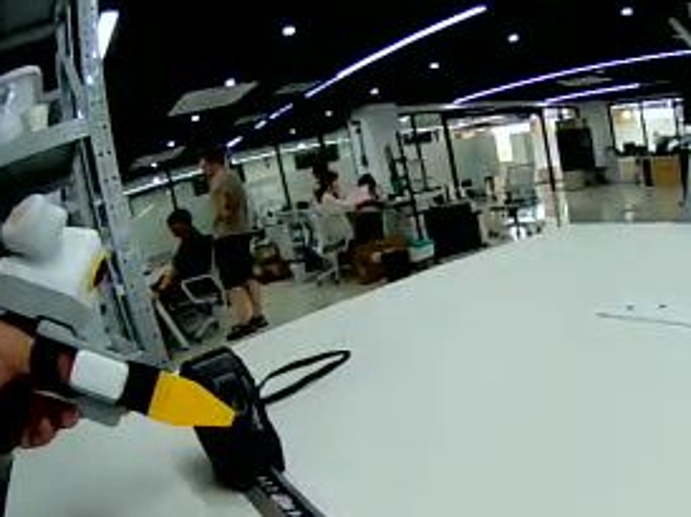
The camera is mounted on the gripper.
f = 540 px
Is the spot at pixel [127, 455] nearer the camera than the case @ [233, 440], or is it the reverse? Reply in plain English. Comparing the spot at pixel [127, 455] with the case @ [233, 440], the nearer to the camera is the case @ [233, 440].
Let me know the depth of the spot at pixel [303, 389]. Reply in plain English. The distance between the lens and the spot at pixel [303, 389] is 48.6cm.
How far off is the spot at pixel [447, 493] from whoever took this picture? Reply in plain English. The spot at pixel [447, 493] has a depth from the camera of 25.8cm.
Is the camera closer to the spot at pixel [445, 208] than to the spot at pixel [29, 467]? Nope.
Does the gap between the lens and the spot at pixel [480, 213] exceed 200cm? Yep.
Given 300cm, is the spot at pixel [480, 230] nearer the camera than that? Nope.
How far apart are the spot at pixel [480, 230] and the case @ [233, 440] in real space, point to point? Reply in plain English. distance from the spot at pixel [480, 230] to the case @ [233, 440] is roughly 480.0cm
